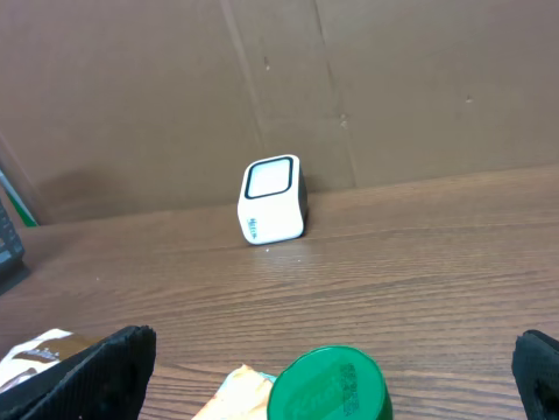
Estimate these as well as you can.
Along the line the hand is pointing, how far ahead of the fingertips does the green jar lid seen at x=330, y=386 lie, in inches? 2.9
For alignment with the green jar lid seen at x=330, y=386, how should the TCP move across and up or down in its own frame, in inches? left by 0.1; down by 4.0
